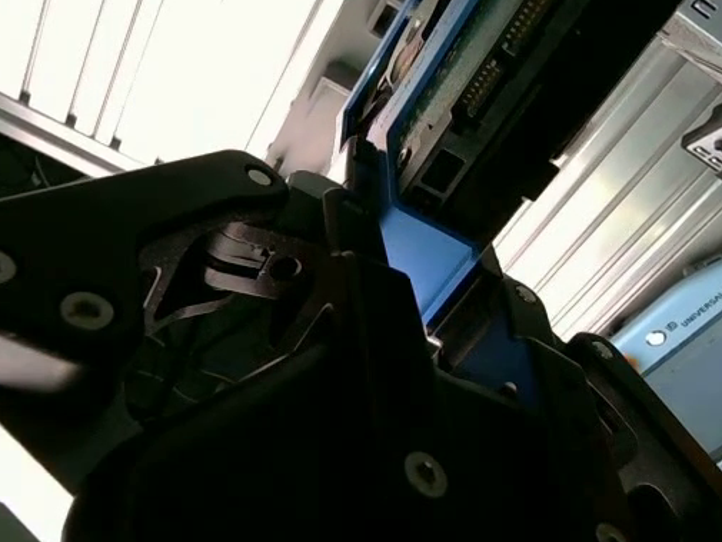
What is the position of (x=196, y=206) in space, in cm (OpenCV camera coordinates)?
(-2.7, -1.1, 9.3)

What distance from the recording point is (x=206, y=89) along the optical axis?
44.4cm

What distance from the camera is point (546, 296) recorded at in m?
0.540

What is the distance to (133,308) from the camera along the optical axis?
72mm

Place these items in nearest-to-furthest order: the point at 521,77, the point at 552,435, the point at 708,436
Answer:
the point at 552,435, the point at 521,77, the point at 708,436

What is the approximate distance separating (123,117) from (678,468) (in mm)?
468

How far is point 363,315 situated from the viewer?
86 millimetres

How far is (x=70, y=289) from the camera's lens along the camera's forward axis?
7.0 cm

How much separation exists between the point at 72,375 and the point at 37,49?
46.6cm

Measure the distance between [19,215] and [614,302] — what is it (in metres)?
0.548

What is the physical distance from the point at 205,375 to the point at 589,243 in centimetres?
133.2

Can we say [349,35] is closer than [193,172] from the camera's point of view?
No

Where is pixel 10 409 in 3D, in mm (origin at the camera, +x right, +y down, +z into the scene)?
(-41, 16, 67)

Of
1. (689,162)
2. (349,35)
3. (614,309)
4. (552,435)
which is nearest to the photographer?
(552,435)

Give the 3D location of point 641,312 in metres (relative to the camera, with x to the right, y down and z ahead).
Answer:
(0.256, 0.038, 0.515)

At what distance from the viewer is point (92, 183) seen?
87mm

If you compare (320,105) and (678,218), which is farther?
(678,218)

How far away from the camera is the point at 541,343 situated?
10.8cm

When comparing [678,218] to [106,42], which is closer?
[106,42]

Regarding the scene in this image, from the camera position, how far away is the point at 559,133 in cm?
11.8

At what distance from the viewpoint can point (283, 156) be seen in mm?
467

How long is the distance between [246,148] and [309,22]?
0.116 metres

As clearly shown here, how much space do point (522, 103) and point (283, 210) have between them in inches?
2.17
